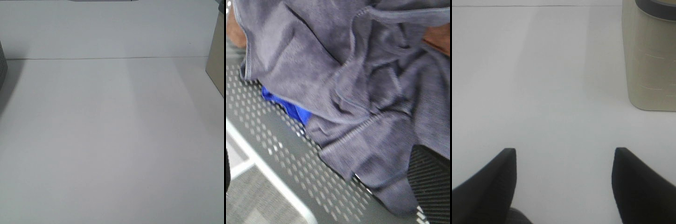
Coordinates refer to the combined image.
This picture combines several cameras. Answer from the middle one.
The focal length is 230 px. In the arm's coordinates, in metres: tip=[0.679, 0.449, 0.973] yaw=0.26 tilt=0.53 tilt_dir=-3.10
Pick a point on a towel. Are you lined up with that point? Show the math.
Towel: pixel (366, 83)
Where the gripper would land: (393, 95)
Gap right in the picture ≈ -0.035 m
Gap up in the picture ≈ 0.011 m
Picture right, in the arm's axes = (cos(yaw), sin(yaw)) = (cos(0.26), sin(0.26)) = (0.966, 0.257)
Picture up, in the arm's axes = (-sin(yaw), cos(yaw)) = (-0.257, 0.966)
Move = gap right × picture right + gap up × picture up = -0.035 × (0.966, 0.257) + 0.011 × (-0.257, 0.966) = (-0.037, 0.002) m
Goal = tip + move = (0.679, 0.449) + (-0.037, 0.002) = (0.642, 0.451) m
Length of the move = √((-0.037)² + 0.002²) = 0.037 m
Lined up (within 0.02 m)? 0.037 ≥ 0.02, so no
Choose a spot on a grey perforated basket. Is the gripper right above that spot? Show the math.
Grey perforated basket: pixel (259, 135)
Where the gripper would land: (393, 95)
Gap right in the picture ≈ -0.129 m
Gap up in the picture ≈ -0.046 m
Picture right, in the arm's axes = (cos(yaw), sin(yaw)) = (cos(0.26), sin(0.26)) = (0.966, 0.257)
Picture up, in the arm's axes = (-sin(yaw), cos(yaw)) = (-0.257, 0.966)
Move = gap right × picture right + gap up × picture up = -0.129 × (0.966, 0.257) + (-0.046) × (-0.257, 0.966) = (-0.113, -0.078) m
Goal = tip + move = (0.679, 0.449) + (-0.113, -0.078) = (0.566, 0.371) m
Length of the move = √((-0.113)² + (-0.078)²) = 0.137 m
Lined up (within 0.02 m)? 0.137 ≥ 0.02, so no
